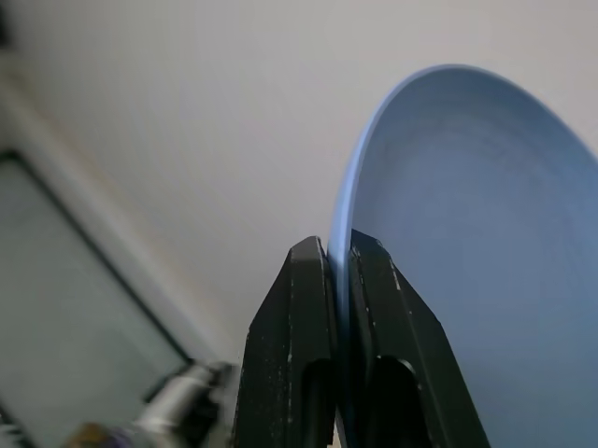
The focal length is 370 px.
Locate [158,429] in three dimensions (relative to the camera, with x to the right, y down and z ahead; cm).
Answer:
(-9.4, 14.2, 25.4)

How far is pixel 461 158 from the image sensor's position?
6.01 inches

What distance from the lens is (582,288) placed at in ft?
0.555

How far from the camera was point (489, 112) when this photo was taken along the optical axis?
160 millimetres

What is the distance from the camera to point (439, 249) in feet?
0.439

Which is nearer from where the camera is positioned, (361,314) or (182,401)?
(361,314)

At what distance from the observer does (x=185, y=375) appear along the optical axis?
0.944 feet

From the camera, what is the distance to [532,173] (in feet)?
0.587

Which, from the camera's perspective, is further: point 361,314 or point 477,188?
point 477,188

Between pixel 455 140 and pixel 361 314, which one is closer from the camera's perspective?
pixel 361 314

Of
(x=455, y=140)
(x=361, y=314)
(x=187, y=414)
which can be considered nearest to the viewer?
(x=361, y=314)

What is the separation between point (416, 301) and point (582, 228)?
163mm

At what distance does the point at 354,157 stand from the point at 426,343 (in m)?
0.049

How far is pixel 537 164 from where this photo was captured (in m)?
0.181

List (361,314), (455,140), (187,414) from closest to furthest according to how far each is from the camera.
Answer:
(361,314) < (455,140) < (187,414)

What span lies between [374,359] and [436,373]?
1.1 centimetres

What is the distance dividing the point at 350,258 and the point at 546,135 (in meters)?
0.156

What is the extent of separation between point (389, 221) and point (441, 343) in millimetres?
63

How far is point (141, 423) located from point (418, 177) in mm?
256

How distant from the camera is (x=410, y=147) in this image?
0.132 meters

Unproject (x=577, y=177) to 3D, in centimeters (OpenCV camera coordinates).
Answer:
(14.4, -2.4, 18.6)

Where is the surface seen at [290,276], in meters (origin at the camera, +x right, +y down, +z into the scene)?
(-0.001, 0.011, 0.075)

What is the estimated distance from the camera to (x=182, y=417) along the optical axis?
0.267 meters
